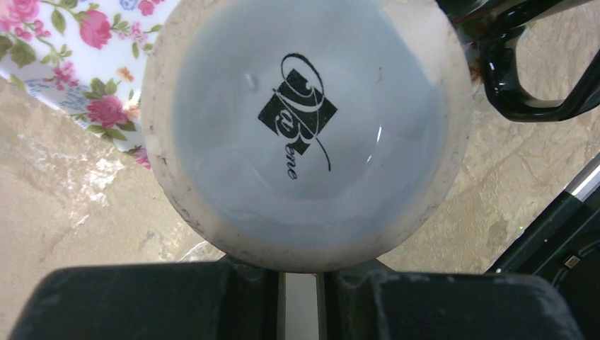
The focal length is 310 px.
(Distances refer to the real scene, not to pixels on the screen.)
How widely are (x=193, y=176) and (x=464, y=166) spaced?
6.01 inches

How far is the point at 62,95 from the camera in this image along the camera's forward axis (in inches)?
5.56

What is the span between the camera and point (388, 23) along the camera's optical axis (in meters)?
0.07

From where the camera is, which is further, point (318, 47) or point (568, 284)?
point (568, 284)

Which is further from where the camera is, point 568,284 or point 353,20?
point 568,284

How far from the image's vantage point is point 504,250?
190 millimetres

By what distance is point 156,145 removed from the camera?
72 millimetres

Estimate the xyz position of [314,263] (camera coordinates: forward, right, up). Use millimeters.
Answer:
(72, 2, -21)

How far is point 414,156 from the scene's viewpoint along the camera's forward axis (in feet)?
0.24

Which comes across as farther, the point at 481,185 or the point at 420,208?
the point at 481,185

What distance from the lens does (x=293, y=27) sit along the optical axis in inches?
2.77

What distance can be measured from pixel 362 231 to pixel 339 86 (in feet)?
0.12

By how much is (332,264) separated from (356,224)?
1.1 centimetres

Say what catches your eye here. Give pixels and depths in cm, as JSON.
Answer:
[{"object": "flowered plate", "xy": [64, 57], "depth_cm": 14.3}, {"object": "pale cup", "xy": [304, 127], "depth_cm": 7.5}, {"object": "black handle", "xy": [501, 79], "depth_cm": 13.4}]

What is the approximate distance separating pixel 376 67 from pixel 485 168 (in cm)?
13.3

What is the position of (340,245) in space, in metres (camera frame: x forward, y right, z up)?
(0.073, 0.008, -0.017)

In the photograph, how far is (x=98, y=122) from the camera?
0.14 metres

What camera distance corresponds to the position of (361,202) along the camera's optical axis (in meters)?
0.07
